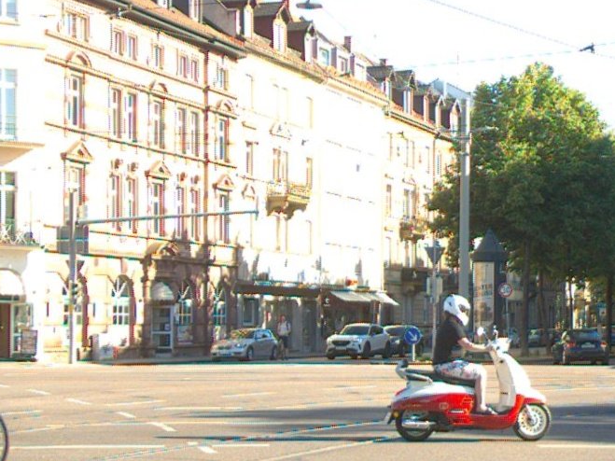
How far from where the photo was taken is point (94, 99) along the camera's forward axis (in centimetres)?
6457

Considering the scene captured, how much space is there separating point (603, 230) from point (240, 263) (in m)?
19.0

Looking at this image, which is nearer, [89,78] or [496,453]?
[496,453]

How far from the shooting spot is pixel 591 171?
223 feet

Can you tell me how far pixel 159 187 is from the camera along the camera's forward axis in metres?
70.6

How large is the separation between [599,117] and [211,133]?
1899 centimetres

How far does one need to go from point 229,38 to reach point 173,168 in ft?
31.0

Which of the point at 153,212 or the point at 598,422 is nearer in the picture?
the point at 598,422

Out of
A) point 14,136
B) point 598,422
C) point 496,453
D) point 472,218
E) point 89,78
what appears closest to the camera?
point 496,453

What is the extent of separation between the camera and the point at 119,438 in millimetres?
17527

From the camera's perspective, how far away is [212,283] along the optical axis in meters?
74.5

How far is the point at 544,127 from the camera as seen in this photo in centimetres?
6822

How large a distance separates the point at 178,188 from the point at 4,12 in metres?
14.6

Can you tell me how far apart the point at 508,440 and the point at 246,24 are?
2504 inches

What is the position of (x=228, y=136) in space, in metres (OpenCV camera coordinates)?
(-3.90, -4.47, 76.81)

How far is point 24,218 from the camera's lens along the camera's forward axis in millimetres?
60003

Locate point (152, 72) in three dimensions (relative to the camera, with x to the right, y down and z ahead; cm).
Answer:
(-689, -679, 6967)

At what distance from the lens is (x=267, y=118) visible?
81.1 metres

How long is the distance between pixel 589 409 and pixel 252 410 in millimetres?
5043

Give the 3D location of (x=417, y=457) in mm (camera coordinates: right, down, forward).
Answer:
(1106, 2182, 15116)

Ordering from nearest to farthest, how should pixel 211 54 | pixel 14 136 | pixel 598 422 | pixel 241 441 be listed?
pixel 241 441 < pixel 598 422 < pixel 14 136 < pixel 211 54

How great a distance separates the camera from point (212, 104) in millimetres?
74983

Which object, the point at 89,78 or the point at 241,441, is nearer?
the point at 241,441
